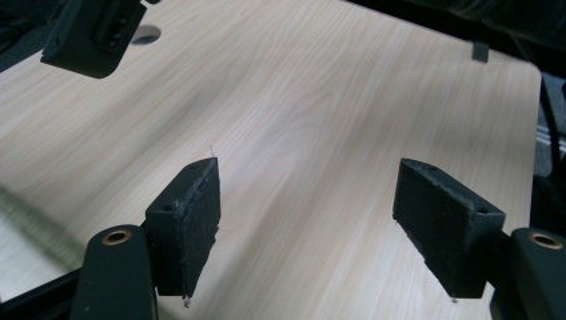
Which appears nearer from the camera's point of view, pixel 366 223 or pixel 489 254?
pixel 489 254

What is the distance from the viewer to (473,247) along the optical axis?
0.230 feet

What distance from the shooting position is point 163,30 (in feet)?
1.363

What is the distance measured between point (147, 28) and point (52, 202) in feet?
0.910

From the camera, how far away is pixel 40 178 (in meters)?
0.278

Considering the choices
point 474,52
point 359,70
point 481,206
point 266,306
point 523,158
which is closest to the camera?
point 481,206

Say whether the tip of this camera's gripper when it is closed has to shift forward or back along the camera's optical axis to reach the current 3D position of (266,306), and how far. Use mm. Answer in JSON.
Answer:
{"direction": "forward", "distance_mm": 115}

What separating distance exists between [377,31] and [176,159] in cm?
35.2

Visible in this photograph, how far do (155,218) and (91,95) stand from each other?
348 mm

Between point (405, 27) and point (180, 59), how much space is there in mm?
343

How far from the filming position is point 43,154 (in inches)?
11.53

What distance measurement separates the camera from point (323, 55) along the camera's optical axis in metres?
0.403

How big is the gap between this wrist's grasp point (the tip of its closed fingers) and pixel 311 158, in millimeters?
195

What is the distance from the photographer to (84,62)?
117mm

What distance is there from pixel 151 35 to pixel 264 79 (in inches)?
7.40

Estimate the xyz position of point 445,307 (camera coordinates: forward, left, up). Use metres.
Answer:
(0.233, -0.133, -0.121)

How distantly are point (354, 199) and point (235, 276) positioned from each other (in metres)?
0.131

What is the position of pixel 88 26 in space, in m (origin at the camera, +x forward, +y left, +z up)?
(0.112, 0.075, 0.052)

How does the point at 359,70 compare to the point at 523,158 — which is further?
the point at 359,70

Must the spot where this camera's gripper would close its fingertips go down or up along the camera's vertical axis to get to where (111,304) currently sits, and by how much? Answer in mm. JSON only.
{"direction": "down", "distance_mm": 17}

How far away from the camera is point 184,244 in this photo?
69 mm

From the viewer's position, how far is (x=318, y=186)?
0.288 metres

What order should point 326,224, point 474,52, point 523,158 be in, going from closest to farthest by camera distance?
point 326,224 < point 523,158 < point 474,52

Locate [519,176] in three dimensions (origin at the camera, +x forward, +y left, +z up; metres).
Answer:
(0.307, -0.255, -0.019)

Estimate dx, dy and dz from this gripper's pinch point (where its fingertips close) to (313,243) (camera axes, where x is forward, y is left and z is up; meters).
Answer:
(0.144, -0.017, -0.068)

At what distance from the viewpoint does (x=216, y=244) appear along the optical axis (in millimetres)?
251

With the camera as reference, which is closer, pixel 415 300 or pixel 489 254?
pixel 489 254
